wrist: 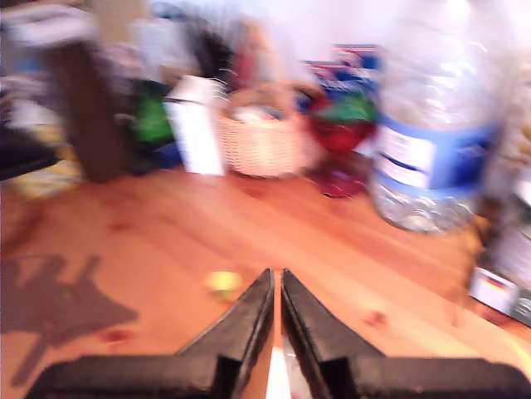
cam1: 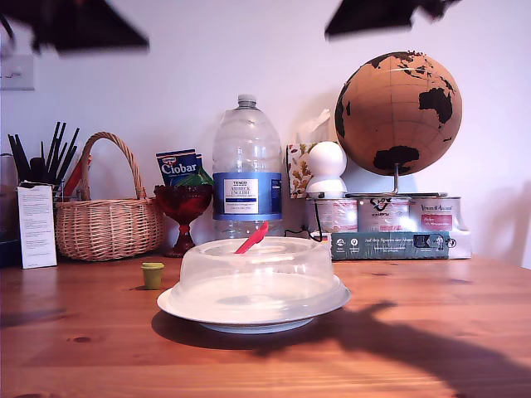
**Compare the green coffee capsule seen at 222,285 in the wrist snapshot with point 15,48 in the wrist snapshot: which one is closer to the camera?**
The green coffee capsule seen at 222,285 in the wrist snapshot.

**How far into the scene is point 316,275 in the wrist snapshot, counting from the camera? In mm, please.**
531 mm.

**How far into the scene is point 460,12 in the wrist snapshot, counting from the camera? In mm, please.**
415 mm.

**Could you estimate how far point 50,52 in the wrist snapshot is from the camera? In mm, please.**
601 mm.

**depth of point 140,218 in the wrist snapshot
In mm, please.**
658 mm.

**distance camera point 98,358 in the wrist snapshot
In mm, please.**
57 mm.

